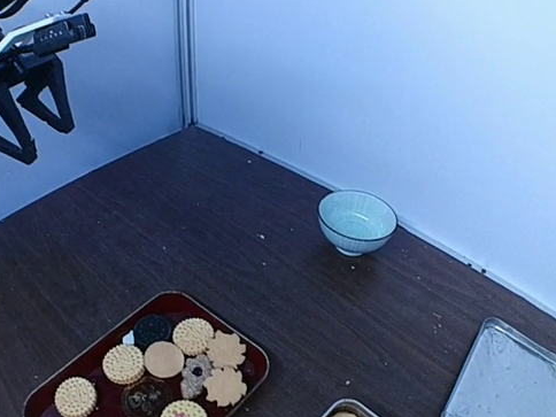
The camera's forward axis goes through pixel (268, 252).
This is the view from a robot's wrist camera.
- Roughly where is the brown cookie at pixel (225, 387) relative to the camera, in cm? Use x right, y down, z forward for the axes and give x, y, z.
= (-4.4, 13.6, 37.5)
